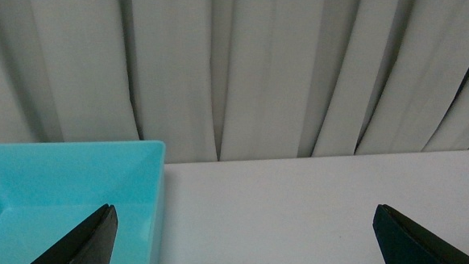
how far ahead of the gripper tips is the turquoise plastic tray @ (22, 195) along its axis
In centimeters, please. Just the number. 26.8
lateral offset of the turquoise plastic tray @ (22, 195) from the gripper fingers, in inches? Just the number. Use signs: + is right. -10.7
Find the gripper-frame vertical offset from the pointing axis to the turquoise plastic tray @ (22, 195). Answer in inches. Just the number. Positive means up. -8.8
